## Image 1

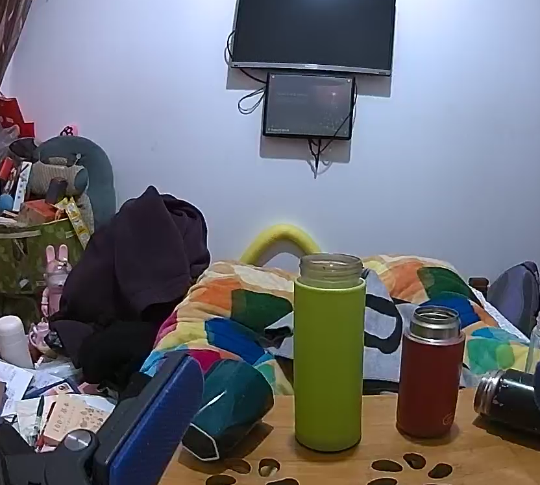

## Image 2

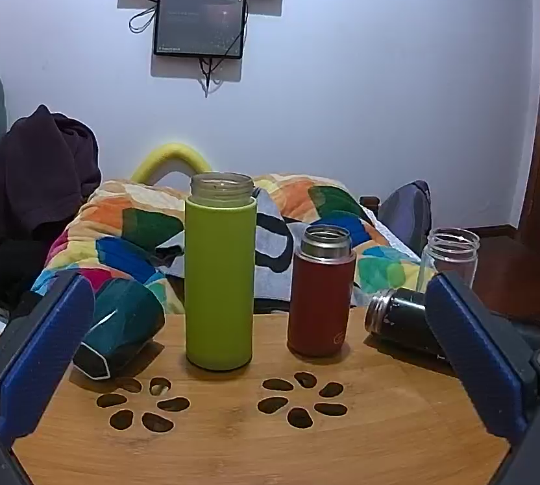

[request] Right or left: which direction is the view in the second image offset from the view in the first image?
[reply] right
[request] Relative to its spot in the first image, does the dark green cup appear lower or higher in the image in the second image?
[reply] higher
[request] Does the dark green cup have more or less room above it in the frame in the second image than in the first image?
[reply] less
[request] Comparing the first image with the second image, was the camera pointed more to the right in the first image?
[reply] no
